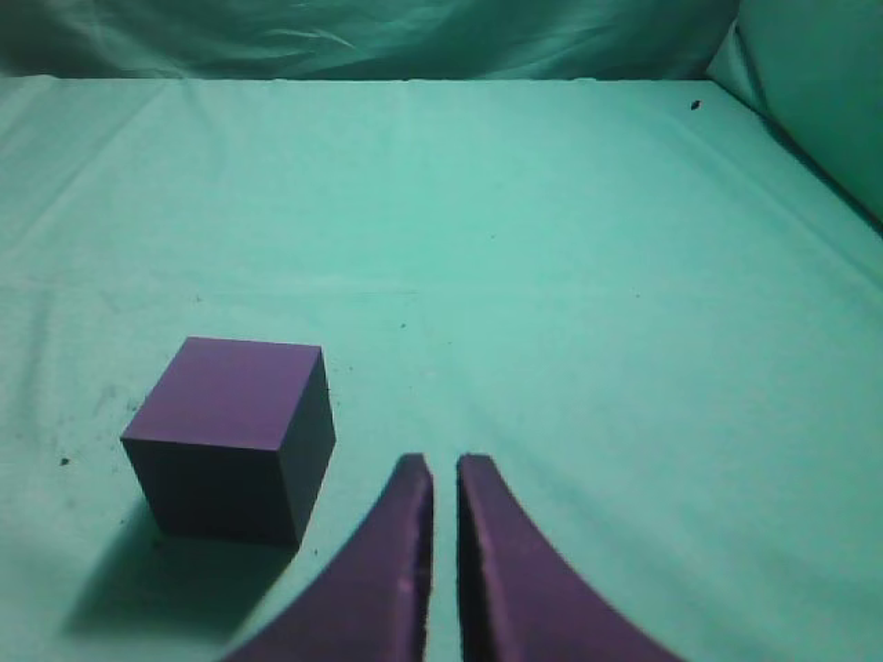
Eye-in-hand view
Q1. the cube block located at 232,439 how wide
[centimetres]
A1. Something like 7.9 cm.

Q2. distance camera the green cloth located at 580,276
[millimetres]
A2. Somewhere near 388 mm.

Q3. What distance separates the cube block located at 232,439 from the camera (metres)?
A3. I'd say 0.223 m.

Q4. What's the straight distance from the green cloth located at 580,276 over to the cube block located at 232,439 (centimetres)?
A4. roughly 22.9 cm

